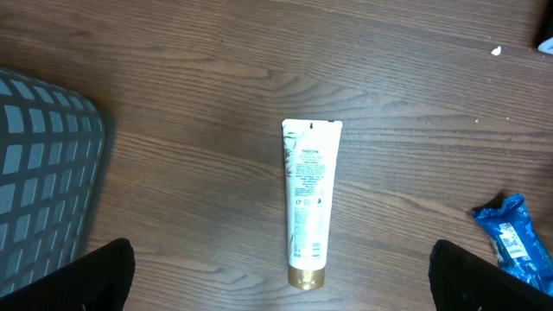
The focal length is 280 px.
**To get my fingers lined up with the Oreo packet, which way and how far do I move sideways? Reply in plain English.**
Probably 29.7 cm right.

**Please report the left/right offset of the tube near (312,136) from the gripper. Reply in plain English.**
Looks like 4.4 cm right.

**Estimate how much forward motion is left before the fingertips draw level with the Oreo packet. Reply in plain English.**
Approx. 18.4 cm.

**The tube — how far ahead of the fingertips along the approach axis? Reply in plain English.**
Estimated 26.8 cm.

